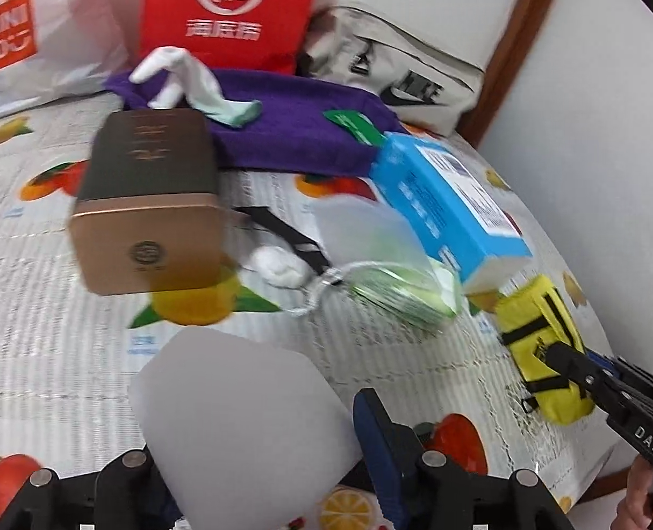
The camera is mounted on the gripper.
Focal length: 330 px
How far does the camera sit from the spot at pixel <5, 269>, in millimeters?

139 millimeters

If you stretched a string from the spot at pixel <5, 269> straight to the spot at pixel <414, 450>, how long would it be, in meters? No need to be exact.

0.25 meters

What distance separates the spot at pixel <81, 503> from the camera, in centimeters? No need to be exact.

5 centimeters

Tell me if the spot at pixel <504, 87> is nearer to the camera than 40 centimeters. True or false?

False

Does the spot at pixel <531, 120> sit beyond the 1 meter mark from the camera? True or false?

False

